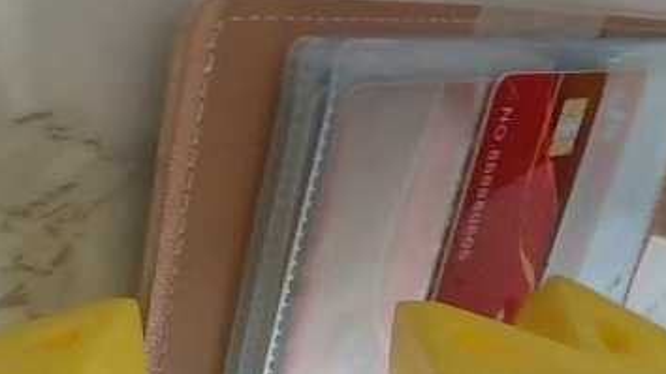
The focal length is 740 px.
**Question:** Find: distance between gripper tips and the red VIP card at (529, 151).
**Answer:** About 58 millimeters from the red VIP card at (529, 151).

